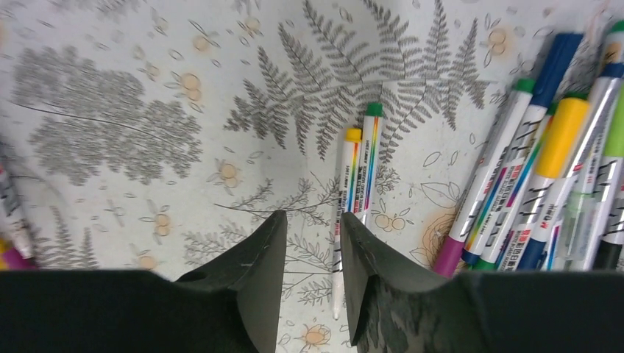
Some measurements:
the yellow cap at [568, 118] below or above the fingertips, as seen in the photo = above
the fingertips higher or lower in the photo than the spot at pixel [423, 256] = higher
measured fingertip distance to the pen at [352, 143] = 0.06 metres
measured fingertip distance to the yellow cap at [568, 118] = 0.14 metres
